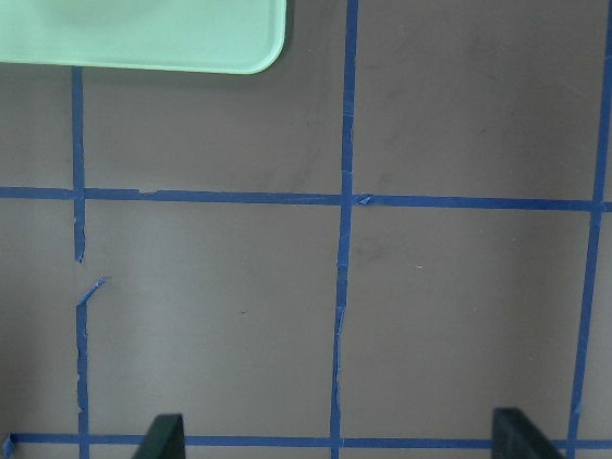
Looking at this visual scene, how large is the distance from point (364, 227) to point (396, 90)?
12.9 cm

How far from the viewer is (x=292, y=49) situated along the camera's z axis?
0.458 meters

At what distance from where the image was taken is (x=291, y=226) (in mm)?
476

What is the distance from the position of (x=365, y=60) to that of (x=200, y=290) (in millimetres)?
262

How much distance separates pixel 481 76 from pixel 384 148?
0.359 ft

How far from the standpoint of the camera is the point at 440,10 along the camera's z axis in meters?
0.461

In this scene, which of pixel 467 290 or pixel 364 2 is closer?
pixel 364 2

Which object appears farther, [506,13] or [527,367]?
[527,367]

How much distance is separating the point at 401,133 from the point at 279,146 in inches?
4.46

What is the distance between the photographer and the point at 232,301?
0.481 m

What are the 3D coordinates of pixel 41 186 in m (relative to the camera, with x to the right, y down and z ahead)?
(-0.242, -0.039, 0.459)

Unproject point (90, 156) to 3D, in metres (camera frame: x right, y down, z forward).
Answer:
(-0.196, -0.067, 0.459)

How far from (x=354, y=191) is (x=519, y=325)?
0.693 ft

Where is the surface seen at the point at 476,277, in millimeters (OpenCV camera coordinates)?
(165, 47, 491)

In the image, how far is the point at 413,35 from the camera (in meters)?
0.462

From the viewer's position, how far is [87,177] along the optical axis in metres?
0.461

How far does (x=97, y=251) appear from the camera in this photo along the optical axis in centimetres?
46.9

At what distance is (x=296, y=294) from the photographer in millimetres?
484

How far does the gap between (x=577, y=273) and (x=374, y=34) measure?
301mm

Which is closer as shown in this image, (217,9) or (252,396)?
(217,9)

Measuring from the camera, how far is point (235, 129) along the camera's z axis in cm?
46.3
